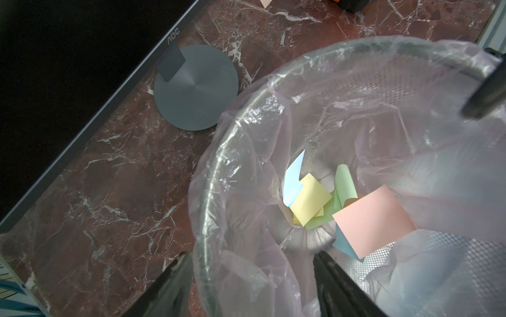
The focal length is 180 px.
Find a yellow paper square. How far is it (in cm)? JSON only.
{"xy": [313, 197], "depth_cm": 28.7}
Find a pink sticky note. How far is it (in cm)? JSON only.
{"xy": [375, 221], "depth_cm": 20.8}
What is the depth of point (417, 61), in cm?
12.3
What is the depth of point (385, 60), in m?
0.125
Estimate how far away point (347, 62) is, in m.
0.123
